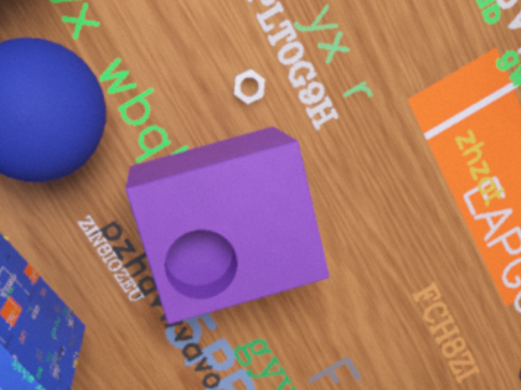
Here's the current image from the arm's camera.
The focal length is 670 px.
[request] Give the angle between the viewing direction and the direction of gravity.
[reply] 15 deg
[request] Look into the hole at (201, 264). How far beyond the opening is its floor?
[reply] 0.7 inches
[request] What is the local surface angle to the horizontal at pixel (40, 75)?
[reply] 36 deg
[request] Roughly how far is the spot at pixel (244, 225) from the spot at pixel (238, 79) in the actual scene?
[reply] 2.8 inches
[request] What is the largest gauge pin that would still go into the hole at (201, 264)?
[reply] 1.1 inches
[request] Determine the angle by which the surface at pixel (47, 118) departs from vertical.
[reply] 70 deg
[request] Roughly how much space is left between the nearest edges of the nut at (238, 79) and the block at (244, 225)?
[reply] 0.5 inches
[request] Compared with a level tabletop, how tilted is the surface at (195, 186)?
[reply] 0 deg
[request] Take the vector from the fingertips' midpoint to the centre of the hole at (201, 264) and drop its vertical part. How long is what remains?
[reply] 0.3 inches
